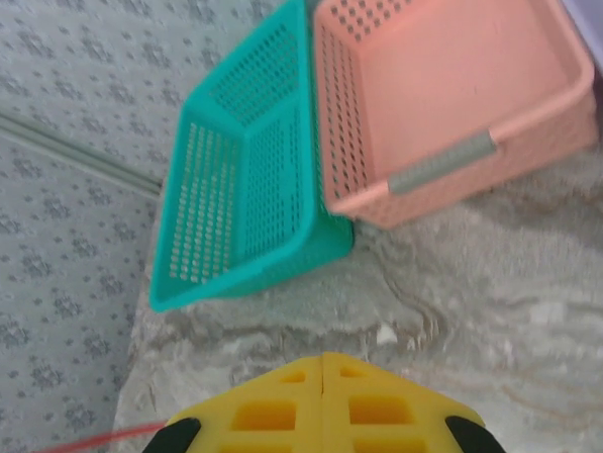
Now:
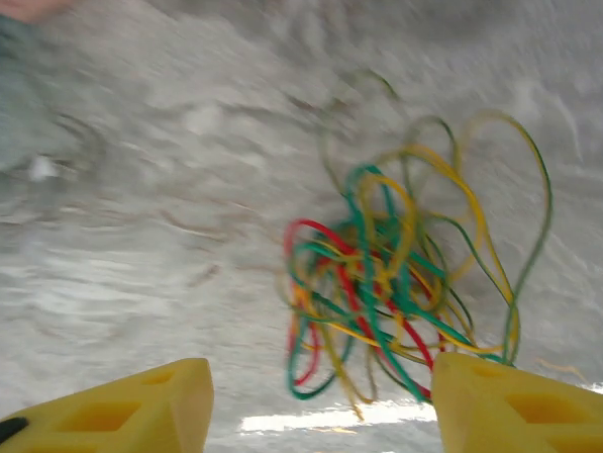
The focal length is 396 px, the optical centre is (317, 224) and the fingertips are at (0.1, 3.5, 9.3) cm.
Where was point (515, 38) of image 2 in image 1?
out of view
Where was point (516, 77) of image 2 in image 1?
out of view
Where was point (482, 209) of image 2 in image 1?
out of view
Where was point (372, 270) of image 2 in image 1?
out of view
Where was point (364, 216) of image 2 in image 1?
out of view
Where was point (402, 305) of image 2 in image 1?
out of view
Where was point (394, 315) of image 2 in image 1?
out of view
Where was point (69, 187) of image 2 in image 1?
[409, 353]
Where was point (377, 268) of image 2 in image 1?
out of view
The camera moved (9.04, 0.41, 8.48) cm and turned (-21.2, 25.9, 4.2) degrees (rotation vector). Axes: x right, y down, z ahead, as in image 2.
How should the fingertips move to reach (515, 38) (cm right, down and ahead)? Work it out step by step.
Match in image 1: out of view, so can't triangulate
Depth: about 17.9 cm
Right of the camera: about 9.1 cm
Down from the camera: about -8.5 cm
Offset = (right, down, depth) - fingertips = (9.1, -8.5, 17.9) - (0.1, 3.5, 9.3) = (9.0, -12.0, 8.6) cm
If I closed now, would that point be between the fingertips? no
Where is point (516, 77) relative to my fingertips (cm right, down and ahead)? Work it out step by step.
Match in image 1: out of view, so can't triangulate
Depth: about 17.9 cm
Right of the camera: about 9.1 cm
Down from the camera: about -6.8 cm
Offset = (right, down, depth) - fingertips = (9.1, -6.8, 17.9) - (0.1, 3.5, 9.3) = (9.0, -10.3, 8.6) cm
If I closed now, would that point be between the fingertips? no
